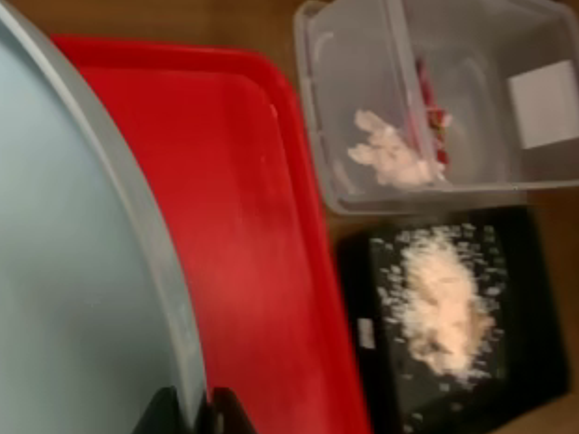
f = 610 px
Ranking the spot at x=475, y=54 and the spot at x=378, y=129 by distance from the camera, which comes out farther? The spot at x=475, y=54.
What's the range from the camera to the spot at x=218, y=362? ~39.7 centimetres.
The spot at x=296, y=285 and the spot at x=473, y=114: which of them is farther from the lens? The spot at x=473, y=114.
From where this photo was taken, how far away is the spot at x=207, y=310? ~39.9 centimetres.
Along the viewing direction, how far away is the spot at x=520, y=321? ~65.7 centimetres.
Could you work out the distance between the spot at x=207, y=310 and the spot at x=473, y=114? ~41.1 centimetres.
